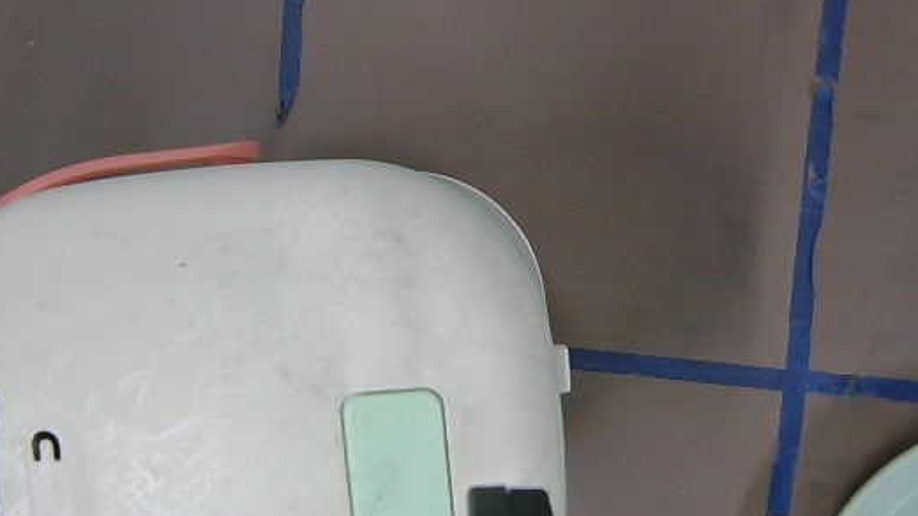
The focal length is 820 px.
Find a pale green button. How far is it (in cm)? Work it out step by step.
Location: (394, 428)
Edge pixels: (347, 483), (449, 474)
Apparent size = √((449 − 347)² + (483 − 474)²) = 102 px
True size ≈ 2.5 cm
Depth = focal length × true size / apparent size = 820 × 2.5 / 102 = 20.1 cm
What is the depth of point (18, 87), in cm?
40.9
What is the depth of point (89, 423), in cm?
20.8
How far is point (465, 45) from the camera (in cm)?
37.9
